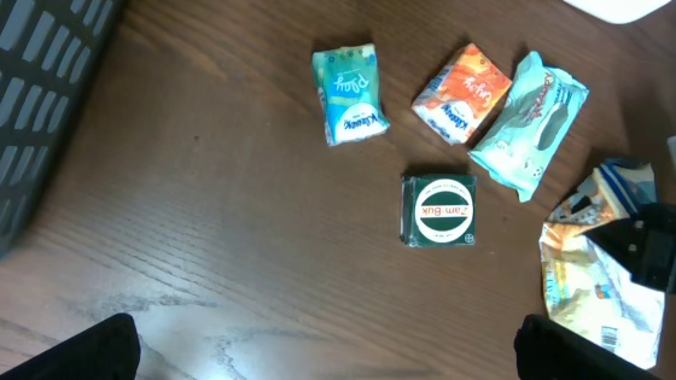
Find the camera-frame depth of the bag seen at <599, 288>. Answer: 37.0 cm
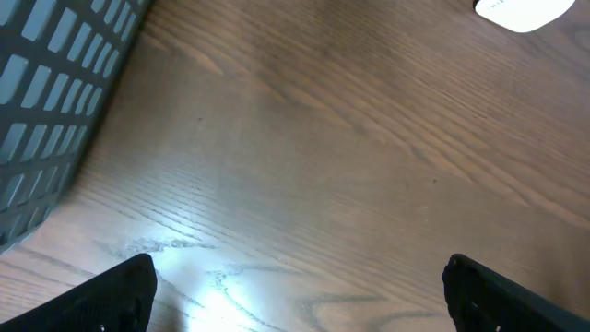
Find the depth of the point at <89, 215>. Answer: 31.6 cm
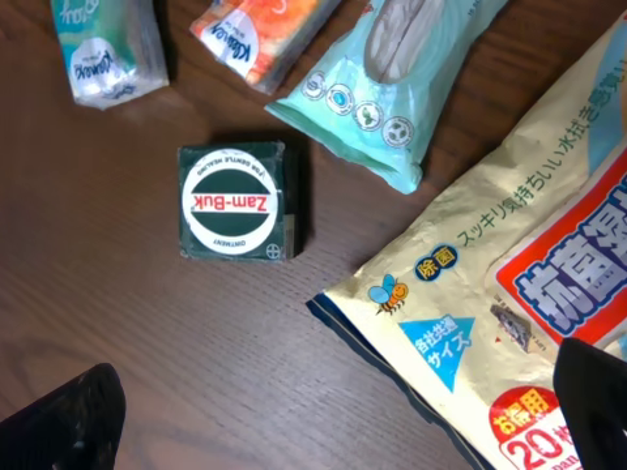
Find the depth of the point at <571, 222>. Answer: 15.8 cm
